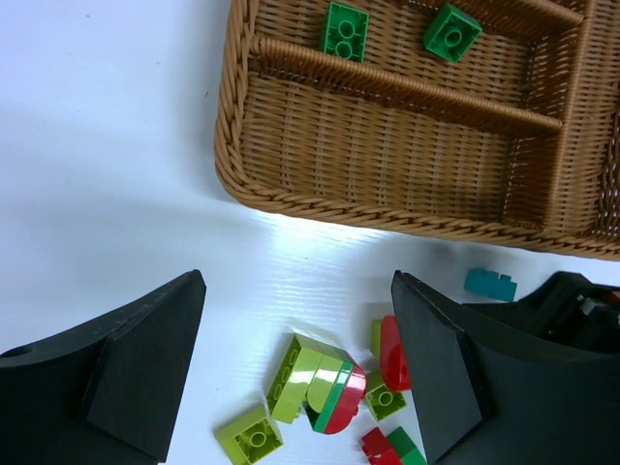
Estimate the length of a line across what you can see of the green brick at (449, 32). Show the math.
Real size ~ 3.7 cm
Edges: (433, 21), (469, 47)
Size in the image = sqrt((469 - 433)**2 + (47 - 21)**2) = 44 px
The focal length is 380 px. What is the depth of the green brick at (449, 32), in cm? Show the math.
Distance = focal length * real size / size in the image = 380 * 3.7 / 44 = 32.0 cm
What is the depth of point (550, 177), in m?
0.310
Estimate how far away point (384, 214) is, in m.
0.274
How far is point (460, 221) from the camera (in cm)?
28.9
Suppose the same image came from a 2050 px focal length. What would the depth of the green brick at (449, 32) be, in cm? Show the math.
Distance = focal length * real size / size in the image = 2050 * 3.7 / 44 = 172.4 cm
